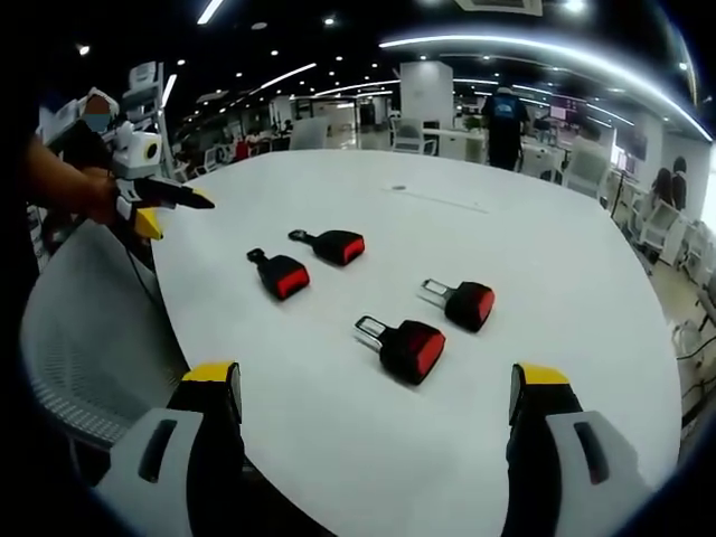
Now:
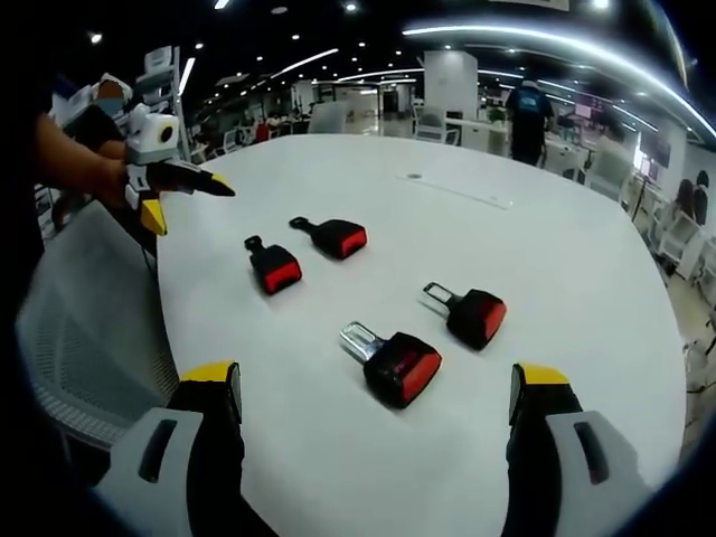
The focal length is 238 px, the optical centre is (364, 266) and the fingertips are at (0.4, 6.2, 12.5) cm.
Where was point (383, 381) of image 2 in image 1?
[399, 361]
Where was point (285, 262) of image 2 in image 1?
[294, 269]
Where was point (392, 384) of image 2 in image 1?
[408, 362]
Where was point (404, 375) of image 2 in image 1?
[418, 353]
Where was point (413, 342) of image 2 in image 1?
[420, 327]
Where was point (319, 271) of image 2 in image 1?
[324, 276]
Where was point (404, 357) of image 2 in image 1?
[415, 339]
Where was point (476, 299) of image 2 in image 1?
[468, 289]
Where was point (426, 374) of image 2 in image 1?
[435, 351]
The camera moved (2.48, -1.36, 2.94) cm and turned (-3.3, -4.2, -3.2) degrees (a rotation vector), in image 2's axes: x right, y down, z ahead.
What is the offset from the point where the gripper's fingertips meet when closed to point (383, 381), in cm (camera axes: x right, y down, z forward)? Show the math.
Match in image 1: (399, 361)
Lens distortion: too large to triangulate
Depth by eye ≈ 15.9 cm
Right of the camera ≈ 1.3 cm
Down from the camera ≈ 8.4 cm
Offset = (right, down, depth) - fingertips = (1.3, 8.4, 15.9) - (0.4, 6.2, 12.5) = (0.9, 2.2, 3.4) cm
Is that point where the fingertips would close? no
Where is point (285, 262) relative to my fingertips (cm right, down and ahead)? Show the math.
Match in image 1: (294, 269)
Lens distortion: small
Without the rotation = (294, 269) rotated by (3.3, 4.2, 3.2) degrees = (313, 252)
Shift in x = 313 - 285 = 28 px
Pixels from centre = 313 - 364 = -51 px
Depth = (focal length × move right - pixels from centre × move ahead) / shift = (238 × 2.48 - (-51) × 2.94) / 28 = (590.24 - (-149.94)) / 28 = 740.18 / 28 = 26.4 cm
Right of the camera ≈ -9.1 cm
Down from the camera ≈ -0.5 cm
Offset = (right, down, depth) - fingertips = (-9.1, -0.5, 26.4) - (0.4, 6.2, 12.5) = (-9.5, -6.7, 13.9) cm
Is that point where the fingertips would close? no
